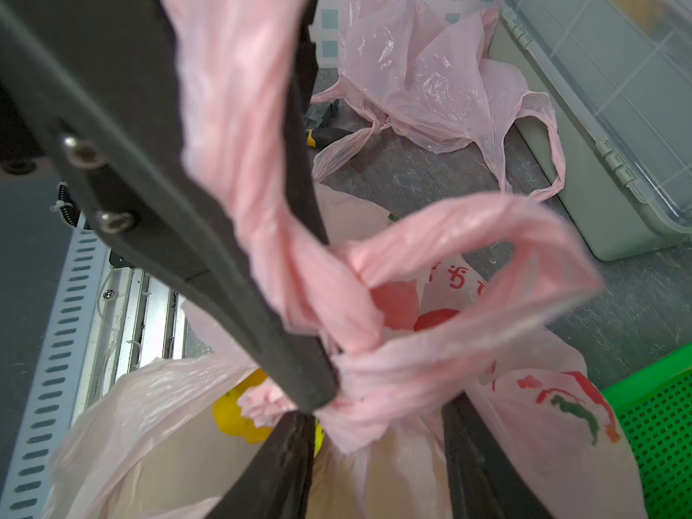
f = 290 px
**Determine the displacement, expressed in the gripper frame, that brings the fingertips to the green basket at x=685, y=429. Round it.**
right 34 centimeters; down 22 centimeters; forward 15 centimeters

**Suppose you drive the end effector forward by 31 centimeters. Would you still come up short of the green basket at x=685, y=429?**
no

